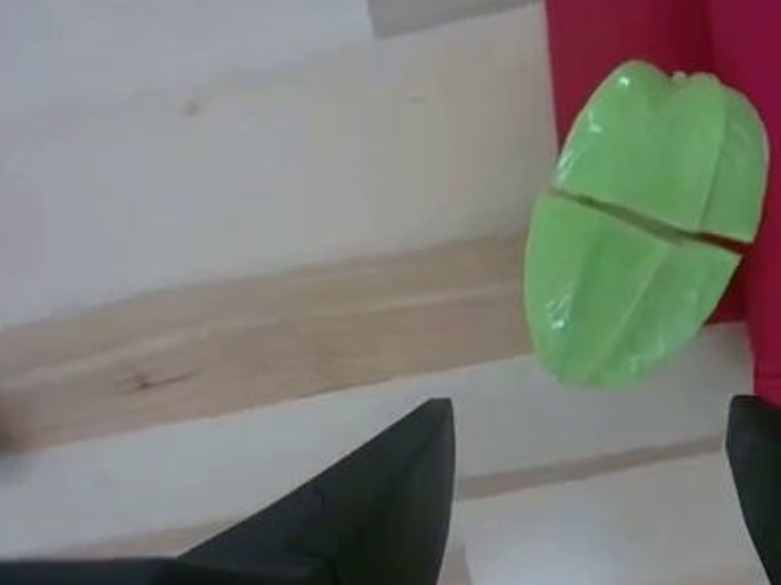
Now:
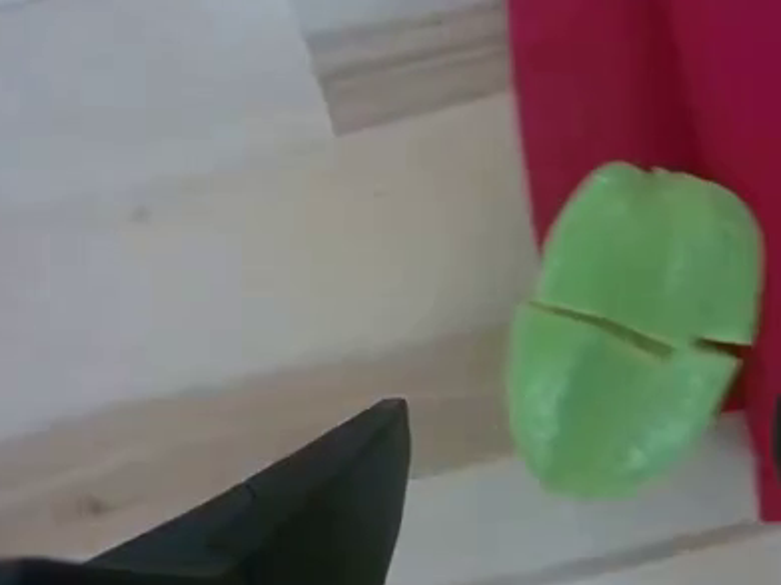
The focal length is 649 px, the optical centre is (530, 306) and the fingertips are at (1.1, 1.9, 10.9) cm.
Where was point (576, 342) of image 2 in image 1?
[592, 230]
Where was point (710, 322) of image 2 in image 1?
[718, 218]
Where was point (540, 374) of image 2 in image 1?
[556, 261]
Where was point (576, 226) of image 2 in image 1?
[595, 119]
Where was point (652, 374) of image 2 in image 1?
[661, 264]
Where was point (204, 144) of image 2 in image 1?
[254, 44]
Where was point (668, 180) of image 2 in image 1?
[685, 79]
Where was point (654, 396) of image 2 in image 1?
[661, 287]
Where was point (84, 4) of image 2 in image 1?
out of view
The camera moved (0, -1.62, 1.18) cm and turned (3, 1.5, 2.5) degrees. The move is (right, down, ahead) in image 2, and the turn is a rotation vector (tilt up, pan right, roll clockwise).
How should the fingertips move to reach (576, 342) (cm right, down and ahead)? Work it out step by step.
In image 1: (592, 230)
Lens distortion: small
Corrected for the turn = (592, 230) rotated by (-3, -1.5, -2.5) degrees = (572, 262)
Disparity in y = 262 - 342 = -80 px
Pixels from centre = 262 - 306 = -44 px
Depth = (focal length * move down - pixels from centre * move ahead) / disparity = (649 * (-1.62) - (-44) * 1.18) / (-80) = (-1051.38 - (-51.92)) / (-80) = -999.46 / (-80) = 12.5 cm
Right of the camera = (x - centre x) * depth / focal length = (576 - 530) * 12.5 / 649 = 0.9 cm
Down from the camera = (y - centre y) * depth / focal length = (342 - 306) * 12.5 / 649 = 0.7 cm
From the fingertips = (right, down, depth) - fingertips = (0.9, 0.7, 12.5) - (1.1, 1.9, 10.9) = (-0.2, -1.2, 1.6) cm
Between the fingers? no
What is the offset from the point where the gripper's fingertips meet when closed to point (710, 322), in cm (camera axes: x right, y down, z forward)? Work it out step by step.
In image 1: (718, 218)
Lens distortion: small
Corrected for the turn = (718, 218) rotated by (-3, -1.5, -2.5) degrees = (695, 245)
Disparity in y = 245 - 322 = -77 px
Pixels from centre = 245 - 306 = -61 px
Depth = (focal length * move down - pixels from centre * move ahead) / disparity = (649 * (-1.62) - (-61) * 1.18) / (-77) = (-1051.38 - (-71.98)) / (-77) = -979.4 / (-77) = 12.7 cm
Right of the camera = (x - centre x) * depth / focal length = (710 - 530) * 12.7 / 649 = 3.5 cm
Down from the camera = (y - centre y) * depth / focal length = (322 - 306) * 12.7 / 649 = 0.3 cm
From the fingertips = (right, down, depth) - fingertips = (3.5, 0.3, 12.7) - (1.1, 1.9, 10.9) = (2.4, -1.6, 1.8) cm
Between the fingers? no
